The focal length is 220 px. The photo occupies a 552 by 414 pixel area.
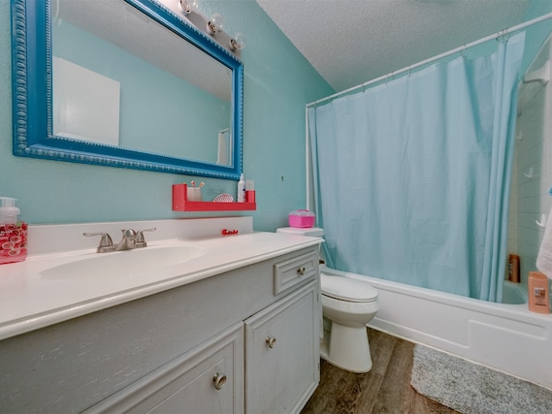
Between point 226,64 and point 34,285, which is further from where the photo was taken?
point 226,64

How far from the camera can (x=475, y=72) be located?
4.49 feet

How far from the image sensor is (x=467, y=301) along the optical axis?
1327 millimetres

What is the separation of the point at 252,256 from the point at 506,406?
4.42 feet

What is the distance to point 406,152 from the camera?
1.57 m

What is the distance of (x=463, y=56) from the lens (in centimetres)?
139

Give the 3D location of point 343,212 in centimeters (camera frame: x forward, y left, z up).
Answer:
(181, -54, -5)

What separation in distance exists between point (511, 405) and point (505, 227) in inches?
32.8

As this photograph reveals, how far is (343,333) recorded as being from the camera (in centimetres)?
127

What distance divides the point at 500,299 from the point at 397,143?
109 centimetres

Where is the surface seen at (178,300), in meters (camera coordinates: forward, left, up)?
(0.48, 0.23, -0.21)

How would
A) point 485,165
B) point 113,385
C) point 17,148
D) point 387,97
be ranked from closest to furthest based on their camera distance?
point 113,385 < point 17,148 < point 485,165 < point 387,97

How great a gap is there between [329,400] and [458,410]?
55cm

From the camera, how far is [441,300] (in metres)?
1.38

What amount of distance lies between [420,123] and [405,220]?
2.17 ft

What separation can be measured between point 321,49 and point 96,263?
83.3 inches

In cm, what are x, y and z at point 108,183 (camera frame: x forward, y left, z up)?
(77, 64, 9)

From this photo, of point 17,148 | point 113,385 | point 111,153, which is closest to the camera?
point 113,385

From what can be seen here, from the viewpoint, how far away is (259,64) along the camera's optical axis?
1469 millimetres

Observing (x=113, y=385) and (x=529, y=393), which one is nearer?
(x=113, y=385)

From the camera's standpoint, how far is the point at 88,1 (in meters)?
0.75

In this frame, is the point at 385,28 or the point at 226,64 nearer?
the point at 226,64

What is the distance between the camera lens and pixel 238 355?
0.64 meters
